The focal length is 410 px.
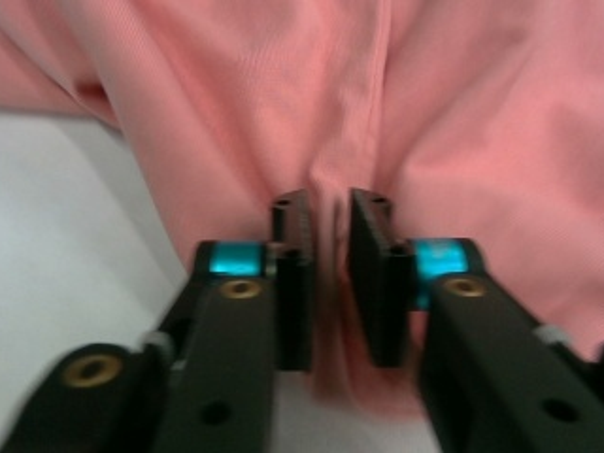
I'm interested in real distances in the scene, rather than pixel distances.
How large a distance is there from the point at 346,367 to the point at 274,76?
0.081 m

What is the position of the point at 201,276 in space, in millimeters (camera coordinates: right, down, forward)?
(-19, 9, 76)

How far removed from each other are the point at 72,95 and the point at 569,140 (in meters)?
0.158

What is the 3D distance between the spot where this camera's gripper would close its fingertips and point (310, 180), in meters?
0.020

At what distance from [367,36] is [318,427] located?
111mm

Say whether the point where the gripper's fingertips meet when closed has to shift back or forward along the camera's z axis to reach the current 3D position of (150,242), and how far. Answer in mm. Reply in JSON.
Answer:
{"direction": "forward", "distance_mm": 18}

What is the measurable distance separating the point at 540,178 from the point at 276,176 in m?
0.079

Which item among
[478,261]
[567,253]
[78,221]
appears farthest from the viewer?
[78,221]

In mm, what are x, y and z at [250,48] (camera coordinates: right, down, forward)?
(-15, -51, 117)

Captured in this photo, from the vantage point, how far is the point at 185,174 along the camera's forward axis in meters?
0.112

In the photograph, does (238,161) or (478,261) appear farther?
(238,161)

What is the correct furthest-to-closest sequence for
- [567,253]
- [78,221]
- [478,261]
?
[78,221] → [567,253] → [478,261]

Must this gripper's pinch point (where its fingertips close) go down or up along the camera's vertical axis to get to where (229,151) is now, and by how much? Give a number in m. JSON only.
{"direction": "up", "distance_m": 0.028}

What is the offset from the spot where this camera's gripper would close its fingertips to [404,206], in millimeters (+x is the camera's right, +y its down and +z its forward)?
(23, -12, 2)

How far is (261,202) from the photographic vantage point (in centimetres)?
11.6

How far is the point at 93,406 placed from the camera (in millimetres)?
47

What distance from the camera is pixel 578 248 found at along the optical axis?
111 millimetres

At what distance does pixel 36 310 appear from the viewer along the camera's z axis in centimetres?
11.7

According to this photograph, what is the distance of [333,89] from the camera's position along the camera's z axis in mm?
121

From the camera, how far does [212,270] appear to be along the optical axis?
78 millimetres

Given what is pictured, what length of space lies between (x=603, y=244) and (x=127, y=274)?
13.6 centimetres

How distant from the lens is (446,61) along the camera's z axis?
12.9cm

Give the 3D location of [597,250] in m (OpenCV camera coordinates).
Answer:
(0.078, 0.006, 0.111)

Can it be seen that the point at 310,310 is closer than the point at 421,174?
Yes

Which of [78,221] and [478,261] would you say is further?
[78,221]

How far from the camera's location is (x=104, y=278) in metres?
0.124

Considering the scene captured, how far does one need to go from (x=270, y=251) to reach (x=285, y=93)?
5.7cm
